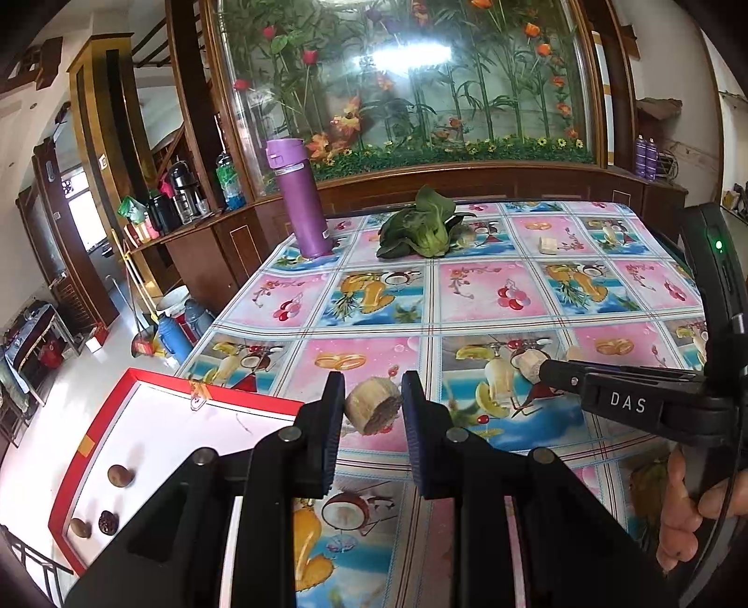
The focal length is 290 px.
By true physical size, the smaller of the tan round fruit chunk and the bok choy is the tan round fruit chunk.
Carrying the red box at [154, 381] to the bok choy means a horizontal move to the right in the frame.
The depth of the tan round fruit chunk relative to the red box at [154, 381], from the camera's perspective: closer.
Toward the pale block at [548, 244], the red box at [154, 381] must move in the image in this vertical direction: up.
